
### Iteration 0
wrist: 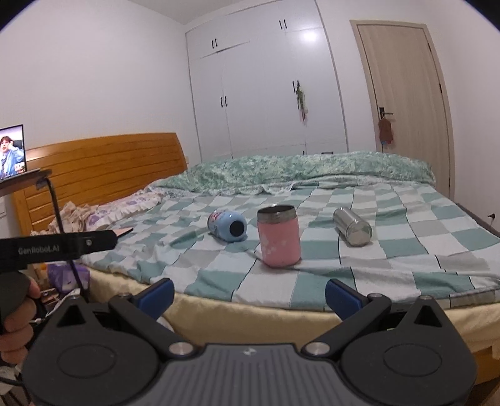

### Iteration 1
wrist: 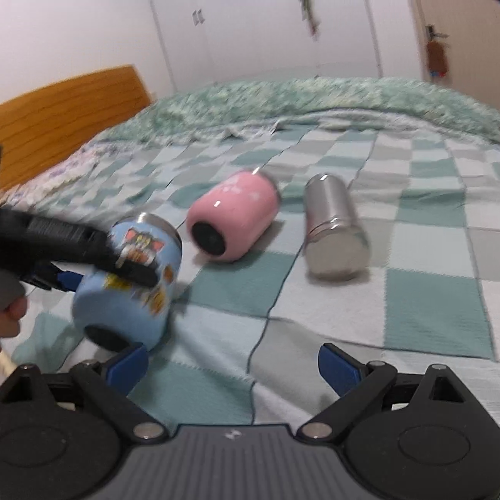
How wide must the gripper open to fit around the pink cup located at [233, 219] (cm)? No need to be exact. 8 centimetres.
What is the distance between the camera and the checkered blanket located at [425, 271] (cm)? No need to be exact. 24 centimetres.
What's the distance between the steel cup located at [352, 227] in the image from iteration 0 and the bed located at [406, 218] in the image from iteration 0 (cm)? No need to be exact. 23 centimetres.
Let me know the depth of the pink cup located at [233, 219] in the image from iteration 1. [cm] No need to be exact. 29 centimetres.
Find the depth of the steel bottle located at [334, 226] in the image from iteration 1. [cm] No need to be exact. 24 centimetres.
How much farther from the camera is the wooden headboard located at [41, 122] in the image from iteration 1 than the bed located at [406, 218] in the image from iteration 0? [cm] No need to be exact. 63 centimetres.
